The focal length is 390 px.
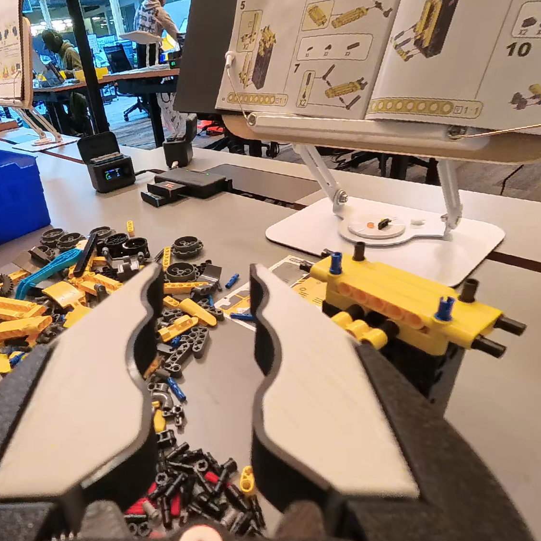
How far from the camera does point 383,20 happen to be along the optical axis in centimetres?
33.7

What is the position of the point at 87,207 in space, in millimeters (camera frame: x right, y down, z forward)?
(-317, -106, 629)

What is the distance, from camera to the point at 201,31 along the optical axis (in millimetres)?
468

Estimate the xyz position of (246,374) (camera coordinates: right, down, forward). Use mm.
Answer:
(-21, 80, 290)

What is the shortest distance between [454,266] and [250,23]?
319 mm

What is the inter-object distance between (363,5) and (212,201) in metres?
0.337

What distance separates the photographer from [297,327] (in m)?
0.103

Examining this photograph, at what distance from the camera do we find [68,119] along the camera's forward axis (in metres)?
4.588

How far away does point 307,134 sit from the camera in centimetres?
37.9

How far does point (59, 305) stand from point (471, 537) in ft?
1.276

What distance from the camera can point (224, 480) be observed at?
0.205m

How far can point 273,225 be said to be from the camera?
0.528m

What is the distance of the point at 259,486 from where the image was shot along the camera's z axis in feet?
0.253

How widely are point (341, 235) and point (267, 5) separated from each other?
0.801 ft

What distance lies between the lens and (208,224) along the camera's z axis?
1.787 feet

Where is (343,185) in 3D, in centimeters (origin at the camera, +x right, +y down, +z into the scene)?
(10.5, -12.9, 64.6)

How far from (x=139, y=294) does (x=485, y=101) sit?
0.275 meters
